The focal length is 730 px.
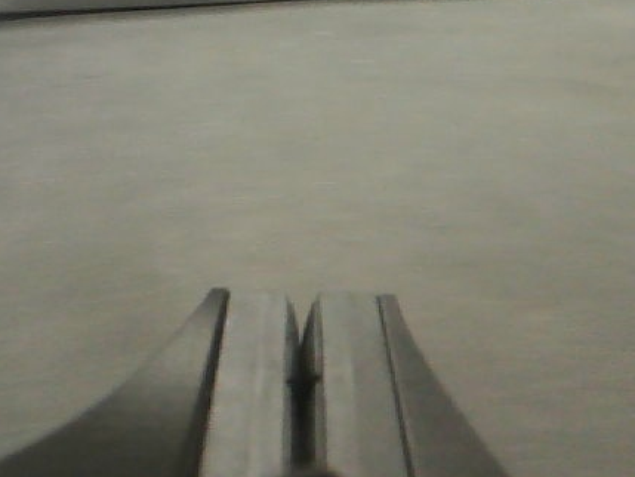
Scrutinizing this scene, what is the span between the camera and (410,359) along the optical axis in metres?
0.104

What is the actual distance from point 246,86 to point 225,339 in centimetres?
59.7

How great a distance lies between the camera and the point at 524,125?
586 millimetres

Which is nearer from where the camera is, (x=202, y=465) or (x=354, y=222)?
(x=202, y=465)

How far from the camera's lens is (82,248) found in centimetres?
41.7

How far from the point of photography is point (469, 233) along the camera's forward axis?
1.402 feet

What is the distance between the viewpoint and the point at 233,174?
0.511m

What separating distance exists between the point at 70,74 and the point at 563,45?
0.535 metres

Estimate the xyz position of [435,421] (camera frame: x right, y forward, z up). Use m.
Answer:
(0.014, 0.091, -0.022)

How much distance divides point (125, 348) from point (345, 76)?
0.440 meters

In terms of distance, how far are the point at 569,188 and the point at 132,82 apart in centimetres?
41.9

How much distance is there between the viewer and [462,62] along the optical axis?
726 mm

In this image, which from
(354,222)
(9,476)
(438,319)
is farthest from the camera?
(354,222)

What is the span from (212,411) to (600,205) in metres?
0.429

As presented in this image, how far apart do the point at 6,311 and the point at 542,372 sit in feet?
0.834

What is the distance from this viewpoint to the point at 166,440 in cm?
7.9

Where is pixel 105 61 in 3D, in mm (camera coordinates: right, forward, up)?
(-227, 765, 190)

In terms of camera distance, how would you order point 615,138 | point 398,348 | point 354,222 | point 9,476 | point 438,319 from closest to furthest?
point 9,476
point 398,348
point 438,319
point 354,222
point 615,138

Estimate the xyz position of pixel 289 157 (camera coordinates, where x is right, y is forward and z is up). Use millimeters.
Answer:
(-21, 533, 59)

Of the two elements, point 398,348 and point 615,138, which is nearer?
point 398,348

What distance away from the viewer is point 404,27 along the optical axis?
0.853 m

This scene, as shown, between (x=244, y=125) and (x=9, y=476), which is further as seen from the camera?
(x=244, y=125)

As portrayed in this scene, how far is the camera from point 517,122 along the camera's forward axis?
1.937 ft
